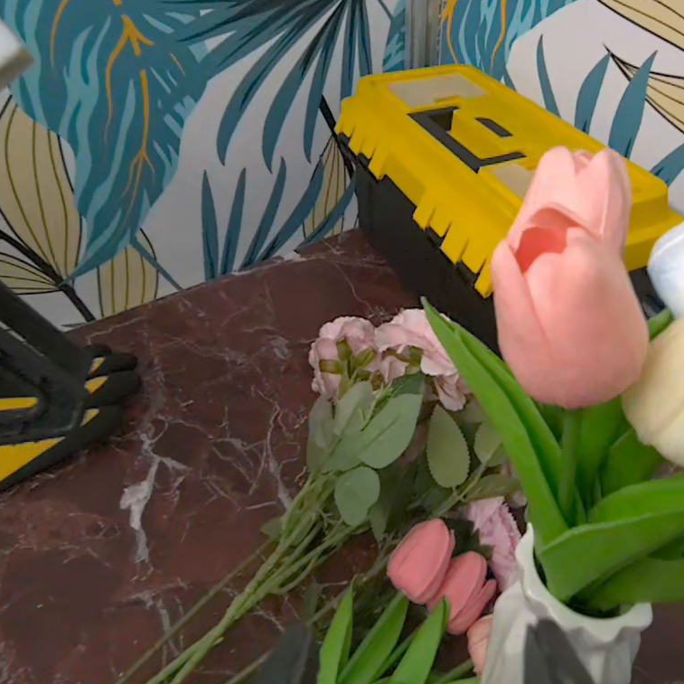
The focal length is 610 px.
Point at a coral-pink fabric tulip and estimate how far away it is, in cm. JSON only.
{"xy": [572, 328], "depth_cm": 12.9}
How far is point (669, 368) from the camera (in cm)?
14.7
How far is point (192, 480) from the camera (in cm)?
47.8
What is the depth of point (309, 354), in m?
0.59
